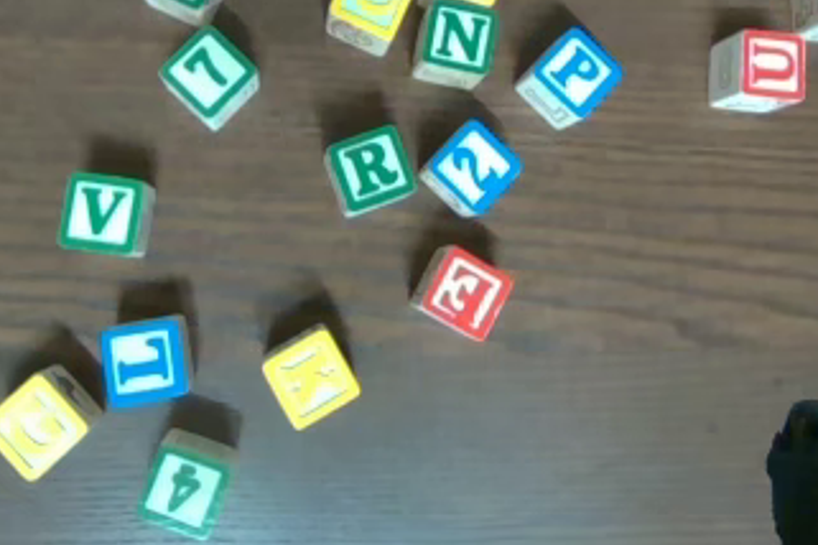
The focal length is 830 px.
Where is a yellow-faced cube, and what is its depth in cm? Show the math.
Position in the image: (42, 421)
Endpoints: (16, 392), (68, 449)
Size in the image = √((68 - 16)² + (449 - 392)²) = 77 px
True size ≈ 2.9 cm
Depth = focal length · true size / size in the image = 830 · 2.9 / 77 = 31.3 cm
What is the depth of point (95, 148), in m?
0.36
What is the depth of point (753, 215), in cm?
38.9
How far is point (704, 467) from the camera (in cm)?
37.1
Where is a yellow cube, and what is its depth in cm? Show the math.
Position in the image: (307, 370)
Endpoints: (290, 343), (330, 411)
Size in the image = √((330 - 290)² + (411 - 343)²) = 79 px
True size ≈ 3.1 cm
Depth = focal length · true size / size in the image = 830 · 3.1 / 79 = 32.6 cm
